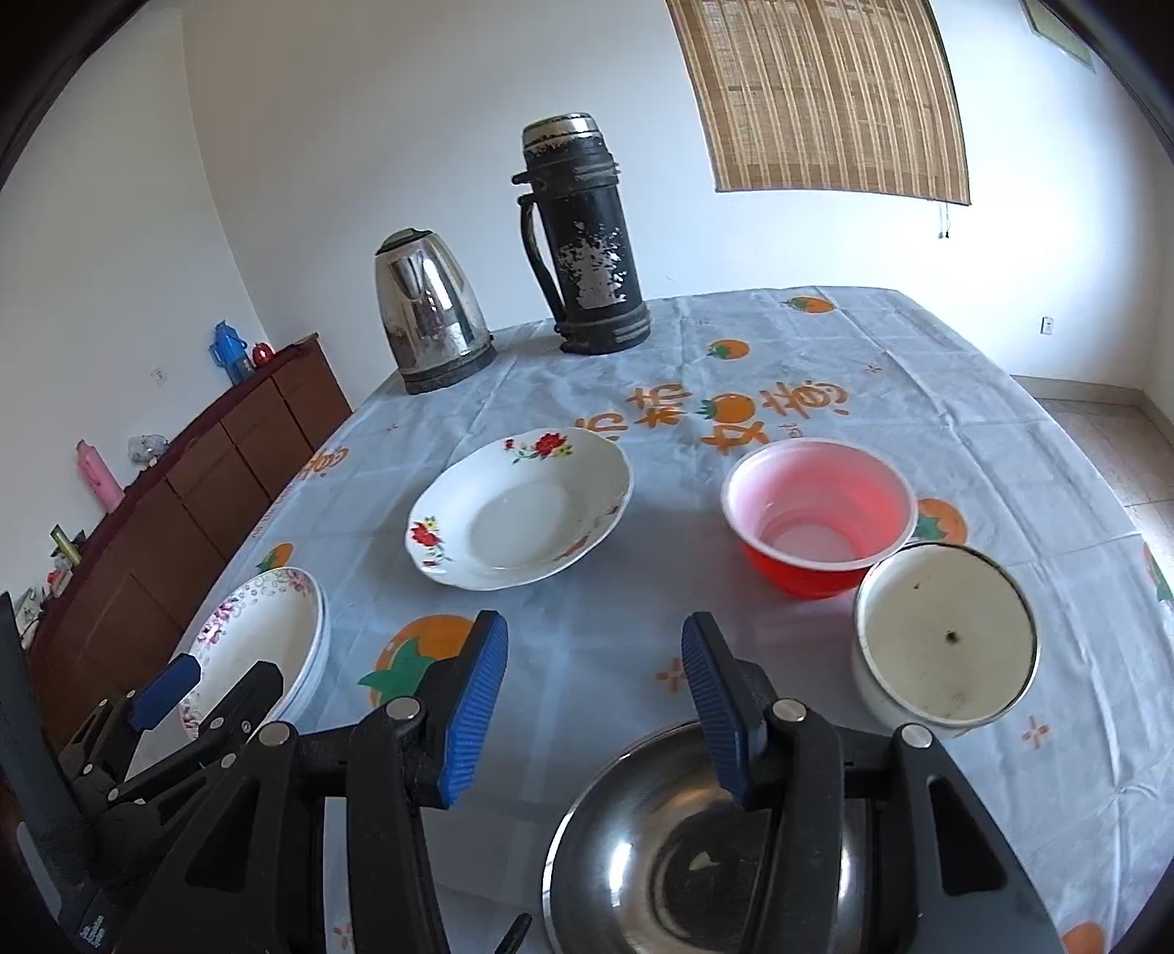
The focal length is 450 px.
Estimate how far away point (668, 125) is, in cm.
123.3
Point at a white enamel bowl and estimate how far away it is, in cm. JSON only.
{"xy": [275, 617], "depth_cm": 31.5}
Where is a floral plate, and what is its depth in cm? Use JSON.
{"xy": [515, 511], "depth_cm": 36.4}
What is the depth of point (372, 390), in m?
2.281
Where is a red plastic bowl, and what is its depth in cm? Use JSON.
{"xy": [817, 511], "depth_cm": 27.9}
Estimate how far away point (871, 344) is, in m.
0.464
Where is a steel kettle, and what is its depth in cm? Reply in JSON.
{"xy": [438, 336], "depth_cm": 60.9}
